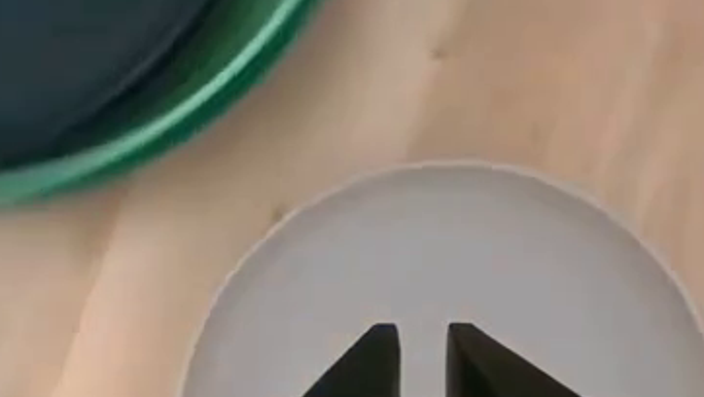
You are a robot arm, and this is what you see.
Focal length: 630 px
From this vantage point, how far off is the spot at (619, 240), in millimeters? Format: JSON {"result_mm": 232}
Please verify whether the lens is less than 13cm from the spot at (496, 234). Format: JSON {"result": false}
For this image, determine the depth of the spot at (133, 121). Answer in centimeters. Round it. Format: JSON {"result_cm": 18}
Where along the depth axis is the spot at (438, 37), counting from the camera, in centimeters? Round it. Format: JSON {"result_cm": 24}
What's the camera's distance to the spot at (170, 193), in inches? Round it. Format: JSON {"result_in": 9}
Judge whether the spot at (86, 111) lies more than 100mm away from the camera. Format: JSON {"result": true}
